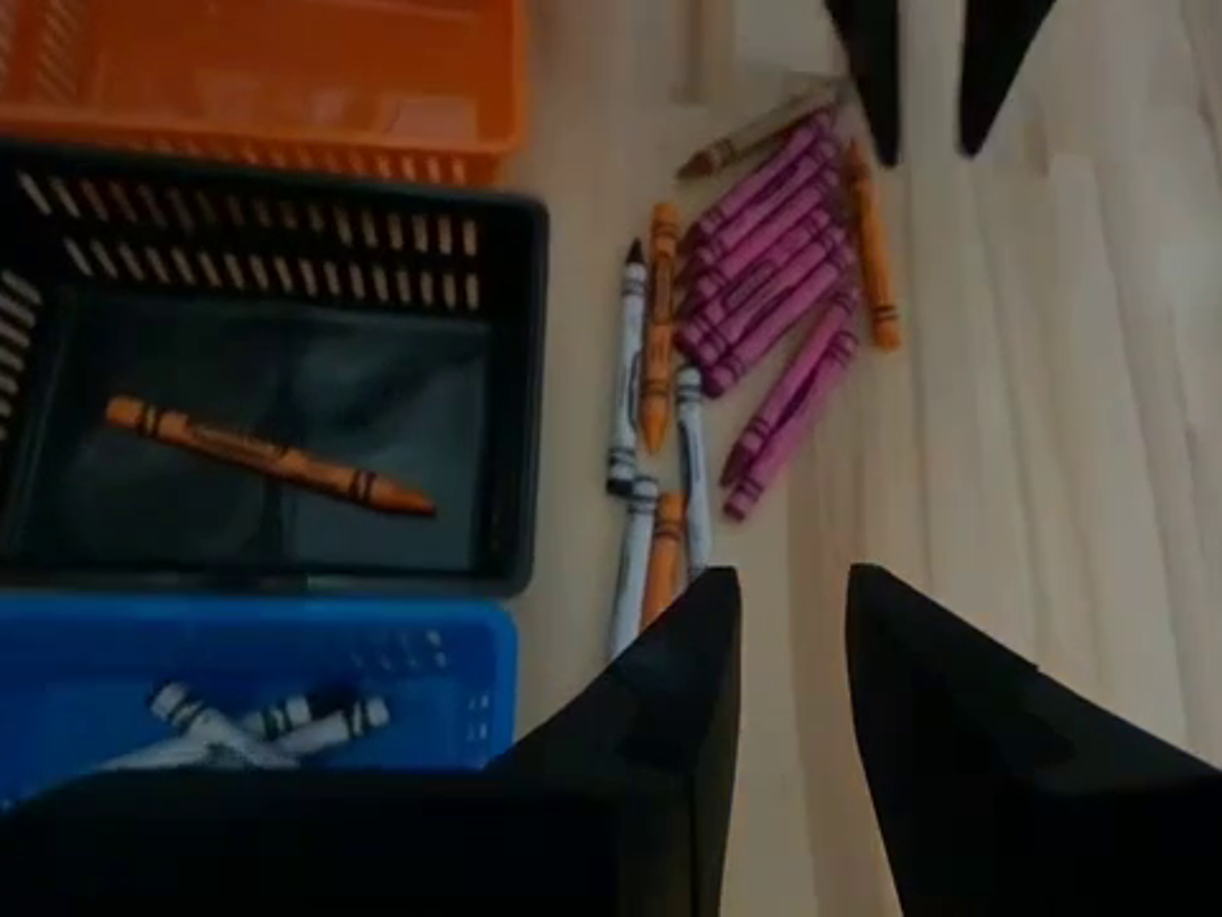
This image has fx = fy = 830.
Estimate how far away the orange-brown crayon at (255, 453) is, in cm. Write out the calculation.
Real size ≈ 9.4 cm
Opposite edges: (107, 407), (434, 510)
Size in pixels = √((434 − 107)² + (510 − 407)²) = 343 px
Depth = focal length × real size / size in pixels = 830 × 9.4 / 343 = 22.7 cm
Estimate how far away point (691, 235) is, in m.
0.29
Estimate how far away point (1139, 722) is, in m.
0.28
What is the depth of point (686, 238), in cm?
29.5
